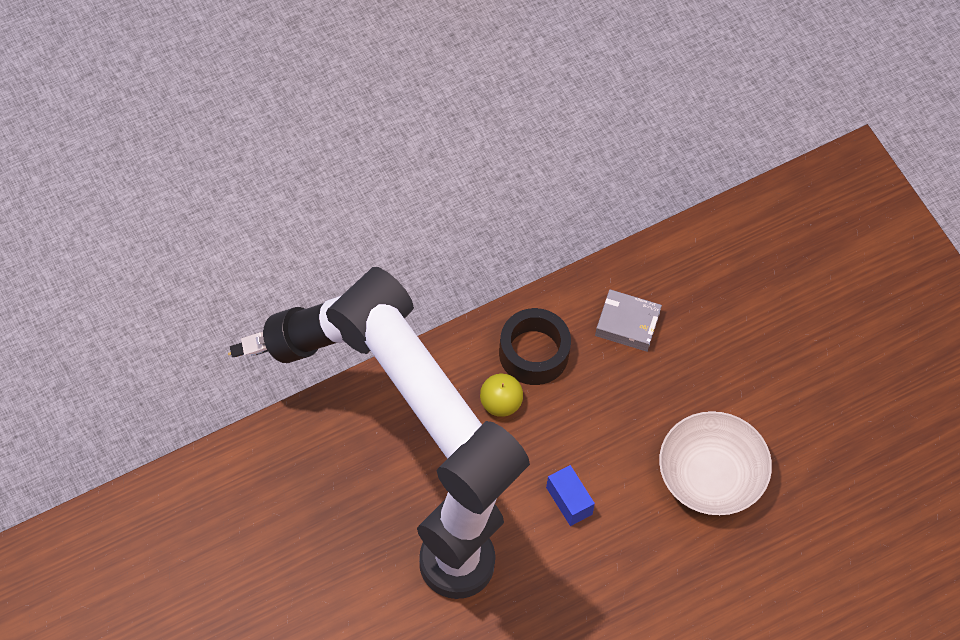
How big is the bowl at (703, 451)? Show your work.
True size: about 16.4 cm
Endpoints: (676, 424), (754, 502)
Size in pixels = sqrt((754 - 676)^2 + (502 - 424)^2) = 110 px
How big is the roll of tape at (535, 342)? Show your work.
True size: about 11.7 cm
Endpoints: (535, 308), (535, 384)
Size in pixels = 384 - 308 = 76 px
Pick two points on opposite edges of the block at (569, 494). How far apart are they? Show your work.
True size: about 8.0 cm
Endpoints: (556, 472), (584, 518)
Size in pixels = sqrt((584 - 556)^2 + (518 - 472)^2) = 54 px
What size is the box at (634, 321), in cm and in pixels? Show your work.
True size: about 8.3 cm
Endpoints: (602, 312), (654, 328)
Size in pixels = sqrt((654 - 602)^2 + (328 - 312)^2) = 54 px
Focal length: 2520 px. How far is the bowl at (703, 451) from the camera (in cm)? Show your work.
Distance from the camera = focal length * true size / size in pixels = 2520 * 16.4 / 110 = 375.7 cm
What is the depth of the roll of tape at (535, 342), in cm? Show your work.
Distance from the camera = focal length * true size / size in pixels = 2520 * 11.7 / 76 = 387.9 cm
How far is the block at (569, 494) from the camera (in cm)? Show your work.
Distance from the camera = focal length * true size / size in pixels = 2520 * 8.0 / 54 = 373.3 cm
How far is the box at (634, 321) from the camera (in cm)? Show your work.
Distance from the camera = focal length * true size / size in pixels = 2520 * 8.3 / 54 = 387.3 cm
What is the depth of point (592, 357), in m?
3.867
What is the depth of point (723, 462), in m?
3.792
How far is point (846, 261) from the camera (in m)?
3.961
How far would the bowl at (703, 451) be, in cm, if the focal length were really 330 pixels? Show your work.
Distance from the camera = focal length * true size / size in pixels = 330 * 16.4 / 110 = 49.2 cm
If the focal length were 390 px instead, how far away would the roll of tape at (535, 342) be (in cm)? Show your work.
Distance from the camera = focal length * true size / size in pixels = 390 * 11.7 / 76 = 60.0 cm
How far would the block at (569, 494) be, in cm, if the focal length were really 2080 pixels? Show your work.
Distance from the camera = focal length * true size / size in pixels = 2080 * 8.0 / 54 = 308.1 cm
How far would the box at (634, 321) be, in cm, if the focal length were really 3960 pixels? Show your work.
Distance from the camera = focal length * true size / size in pixels = 3960 * 8.3 / 54 = 608.7 cm
